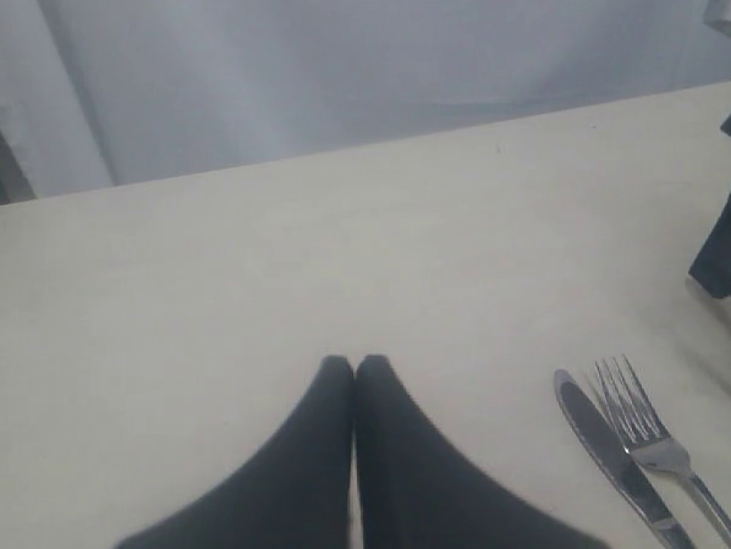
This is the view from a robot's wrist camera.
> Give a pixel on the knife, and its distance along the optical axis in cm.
(611, 454), 32 cm
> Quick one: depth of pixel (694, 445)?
32 cm.
